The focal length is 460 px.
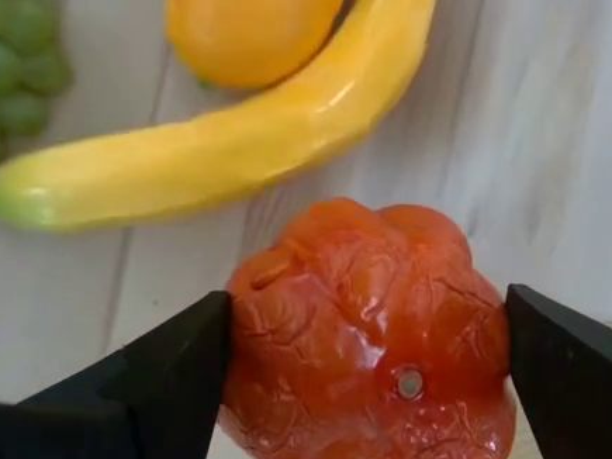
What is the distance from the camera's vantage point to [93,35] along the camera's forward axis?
18.2 cm

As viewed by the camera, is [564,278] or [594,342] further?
[564,278]

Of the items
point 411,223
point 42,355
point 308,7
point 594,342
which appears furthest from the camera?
point 42,355

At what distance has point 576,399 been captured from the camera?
75 mm

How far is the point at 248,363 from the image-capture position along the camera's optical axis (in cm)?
9.5

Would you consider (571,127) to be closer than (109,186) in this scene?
No

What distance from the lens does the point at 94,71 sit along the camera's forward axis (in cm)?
18.3

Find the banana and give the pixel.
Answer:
(211,131)

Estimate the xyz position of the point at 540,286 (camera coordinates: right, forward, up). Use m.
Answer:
(0.103, 0.198, -0.025)

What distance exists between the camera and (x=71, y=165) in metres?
0.153

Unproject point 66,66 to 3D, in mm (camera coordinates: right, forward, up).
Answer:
(-92, 176, 63)

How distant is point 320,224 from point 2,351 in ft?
0.519

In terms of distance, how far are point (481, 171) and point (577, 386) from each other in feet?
0.438

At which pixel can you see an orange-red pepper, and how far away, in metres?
(369, 340), 0.090 metres

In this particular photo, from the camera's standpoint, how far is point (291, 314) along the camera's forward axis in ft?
0.305

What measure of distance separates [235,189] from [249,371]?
0.076m

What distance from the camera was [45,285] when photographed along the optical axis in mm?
185

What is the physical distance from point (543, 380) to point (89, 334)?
0.170 meters

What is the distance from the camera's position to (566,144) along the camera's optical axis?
196mm
